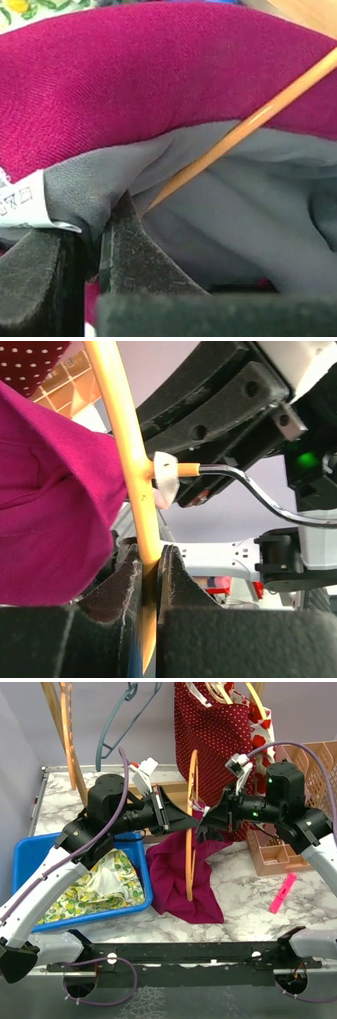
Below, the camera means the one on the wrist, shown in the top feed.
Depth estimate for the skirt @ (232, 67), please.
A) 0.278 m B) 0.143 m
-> B
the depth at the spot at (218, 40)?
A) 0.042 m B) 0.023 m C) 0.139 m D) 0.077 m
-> C
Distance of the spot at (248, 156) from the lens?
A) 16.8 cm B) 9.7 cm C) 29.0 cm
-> A
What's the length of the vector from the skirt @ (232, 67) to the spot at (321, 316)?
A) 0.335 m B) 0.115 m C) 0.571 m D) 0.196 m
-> B
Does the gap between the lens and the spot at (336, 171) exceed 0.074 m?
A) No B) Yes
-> B
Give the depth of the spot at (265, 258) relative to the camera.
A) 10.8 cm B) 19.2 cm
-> B
